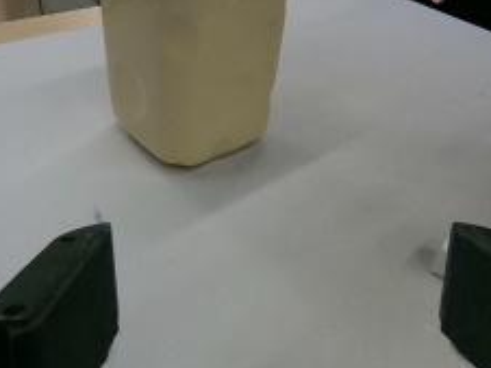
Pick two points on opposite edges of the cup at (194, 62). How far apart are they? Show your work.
Physical size ≈ 9.8 cm
Endpoints: (107, 62), (277, 62)
Apparent size = 277 - 107 = 170 px
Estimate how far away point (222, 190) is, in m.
0.279
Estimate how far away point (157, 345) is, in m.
0.199
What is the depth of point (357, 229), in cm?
26.6
